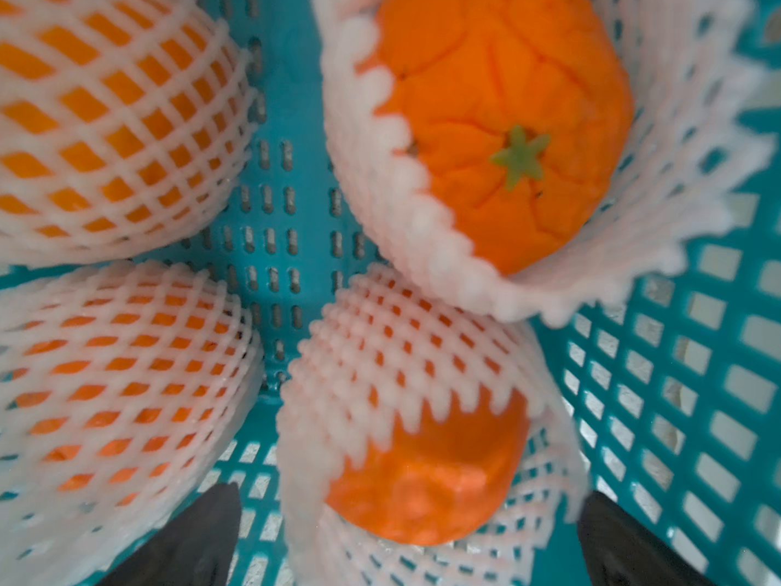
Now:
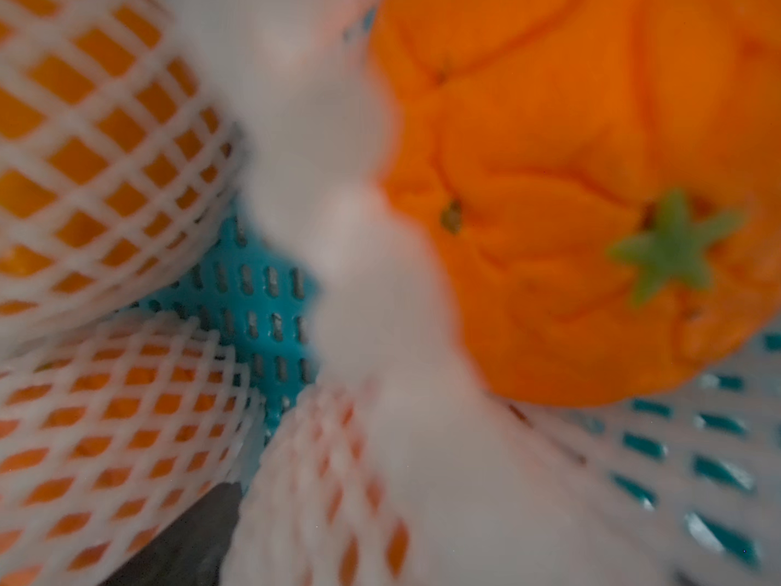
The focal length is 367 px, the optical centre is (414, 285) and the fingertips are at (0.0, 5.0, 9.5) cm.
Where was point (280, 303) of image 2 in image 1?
[277, 258]
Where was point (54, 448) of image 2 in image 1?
[121, 336]
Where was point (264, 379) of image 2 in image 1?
[261, 325]
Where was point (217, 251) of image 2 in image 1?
[225, 216]
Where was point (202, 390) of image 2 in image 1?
[219, 318]
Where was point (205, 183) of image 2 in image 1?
[227, 153]
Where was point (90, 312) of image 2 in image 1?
[142, 243]
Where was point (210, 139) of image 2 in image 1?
[233, 120]
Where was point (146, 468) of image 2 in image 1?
[184, 363]
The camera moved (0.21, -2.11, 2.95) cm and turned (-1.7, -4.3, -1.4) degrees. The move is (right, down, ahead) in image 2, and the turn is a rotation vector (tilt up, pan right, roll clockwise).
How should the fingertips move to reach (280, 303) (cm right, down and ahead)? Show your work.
Same point in image 1: (277, 258)
Lens distortion: small
Without the rotation = (277, 258) rotated by (1.7, 4.3, 1.4) degrees = (308, 245)
Parallax in y = 245 - 303 = -58 px
Pixels from centre = 245 - 285 = -40 px
Depth = (focal length * move down - pixels from centre * move ahead) / parallax = (367 * (-2.11) - (-40) * 2.95) / (-58) = (-774.37 - (-118)) / (-58) = -656.37 / (-58) = 11.3 cm
Right of the camera = (x - centre x) * depth / focal length = (280 - 414) * 11.3 / 367 = -4.1 cm
Down from the camera = (y - centre y) * depth / focal length = (303 - 285) * 11.3 / 367 = 0.6 cm
Offset = (right, down, depth) - fingertips = (-4.1, 0.6, 11.3) - (0.0, 5.0, 9.5) = (-4.1, -4.4, 1.8) cm
Between the fingers? no
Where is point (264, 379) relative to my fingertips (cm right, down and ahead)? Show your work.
Same point in image 1: (261, 325)
Lens distortion: small
Without the rotation = (261, 325) rotated by (1.7, 4.3, 1.4) degrees = (292, 310)
Parallax in y = 310 - 379 = -69 px
Pixels from centre = 310 - 285 = 25 px
Depth = (focal length * move down - pixels from centre * move ahead) / parallax = (367 * (-2.11) - 25 * 2.95) / (-69) = (-774.37 - 73.75) / (-69) = -848.12 / (-69) = 12.3 cm
Right of the camera ~ -5.0 cm
Down from the camera ~ 2.9 cm
Offset = (right, down, depth) - fingertips = (-5.0, 2.9, 12.3) - (0.0, 5.0, 9.5) = (-5.0, -2.1, 2.8) cm
Between the fingers? no
